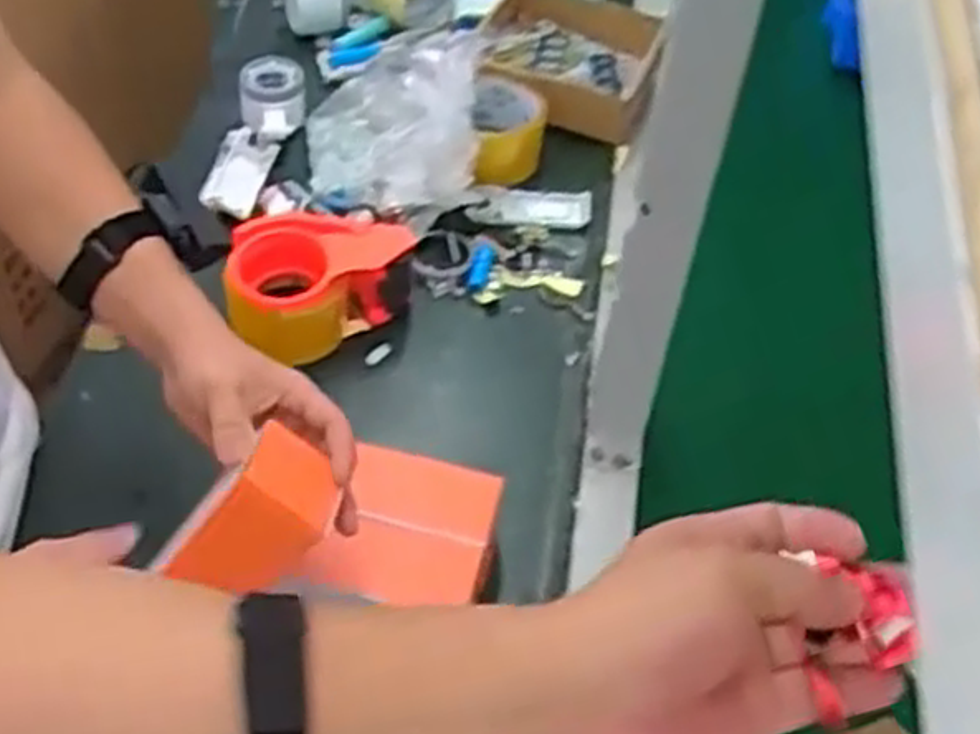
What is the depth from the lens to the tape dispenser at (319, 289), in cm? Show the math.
Edge pixels: (222, 289), (408, 289)
True span across the view ≈ 15.2 cm
Span in the image = 408 − 222 = 186 px
Focal length ≈ 1170 px
Distance = focal length × true span ÷ span in the image = 1170 × 15.2 ÷ 186 = 95.6 cm
